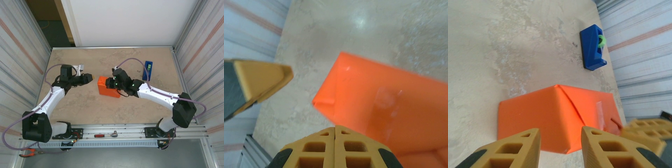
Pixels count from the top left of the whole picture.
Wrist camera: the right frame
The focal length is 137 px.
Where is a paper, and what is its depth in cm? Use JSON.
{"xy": [553, 115], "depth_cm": 14.6}
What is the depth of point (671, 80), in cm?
63.2
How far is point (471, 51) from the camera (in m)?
0.228
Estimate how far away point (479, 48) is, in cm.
23.9
